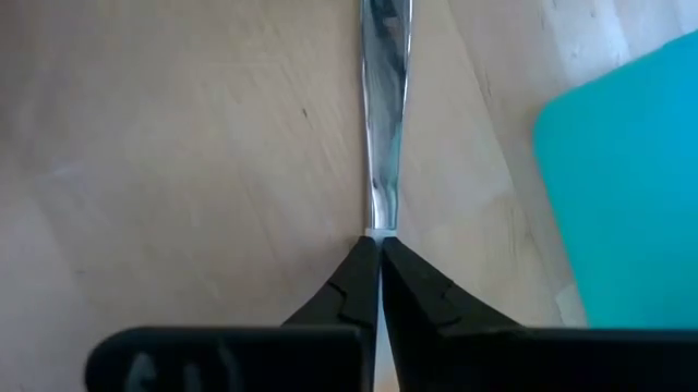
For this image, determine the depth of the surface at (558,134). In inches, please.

4.8 in

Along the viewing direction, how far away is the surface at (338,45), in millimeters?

101 mm

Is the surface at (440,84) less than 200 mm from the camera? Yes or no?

Yes

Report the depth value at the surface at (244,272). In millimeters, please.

91 mm

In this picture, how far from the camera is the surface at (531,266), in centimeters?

12.4 cm

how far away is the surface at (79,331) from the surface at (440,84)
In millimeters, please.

117 mm

